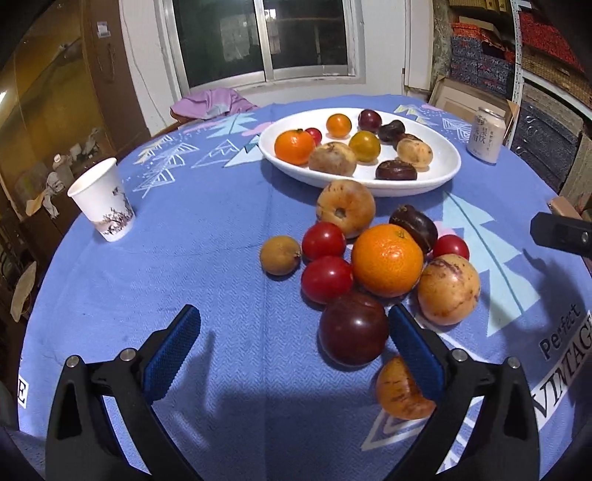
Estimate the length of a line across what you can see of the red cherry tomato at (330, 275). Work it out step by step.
Physical size ≈ 3.2 cm
Endpoints: (302, 291), (349, 265)
Size in the image = √((349 - 302)² + (291 - 265)²) = 54 px
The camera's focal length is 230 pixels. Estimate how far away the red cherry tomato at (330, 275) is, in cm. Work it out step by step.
Distance from the camera = focal length × physical size / size in the image = 230 × 3.2 / 54 = 13.6 cm
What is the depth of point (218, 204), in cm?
23.5
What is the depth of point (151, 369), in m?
0.060
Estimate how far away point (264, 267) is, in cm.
15.6
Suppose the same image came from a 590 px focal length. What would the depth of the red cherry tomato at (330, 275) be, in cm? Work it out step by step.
Distance from the camera = focal length × physical size / size in the image = 590 × 3.2 / 54 = 35.0 cm
